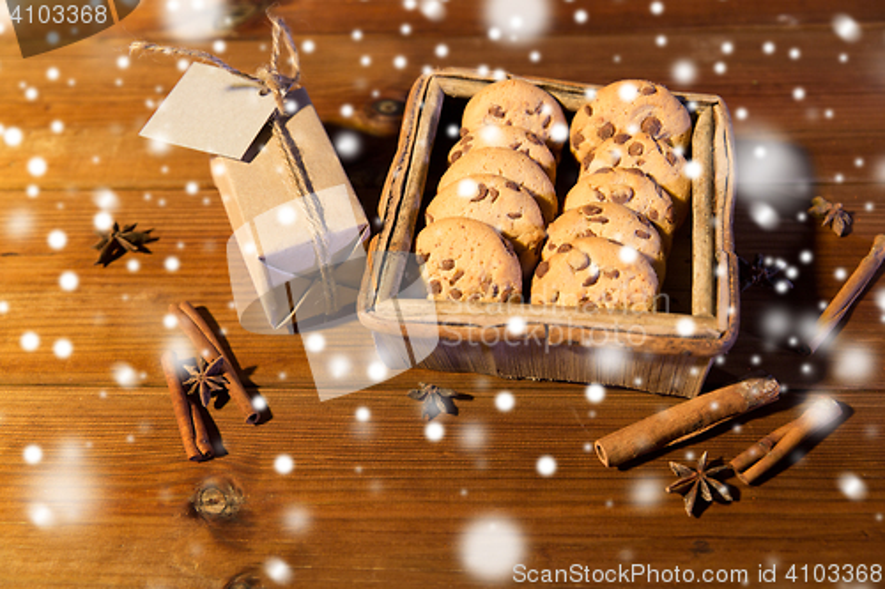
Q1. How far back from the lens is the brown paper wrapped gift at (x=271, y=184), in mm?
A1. about 503 mm

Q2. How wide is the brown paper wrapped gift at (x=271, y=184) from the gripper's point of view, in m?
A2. about 0.066 m

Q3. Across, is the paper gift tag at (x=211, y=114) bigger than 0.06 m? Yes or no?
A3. no

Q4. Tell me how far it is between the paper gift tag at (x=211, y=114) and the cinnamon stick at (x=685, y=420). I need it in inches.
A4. about 12.0 in

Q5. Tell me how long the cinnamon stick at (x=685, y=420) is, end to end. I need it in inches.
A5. about 3.9 in

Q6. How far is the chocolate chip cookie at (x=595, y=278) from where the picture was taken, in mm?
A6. about 453 mm

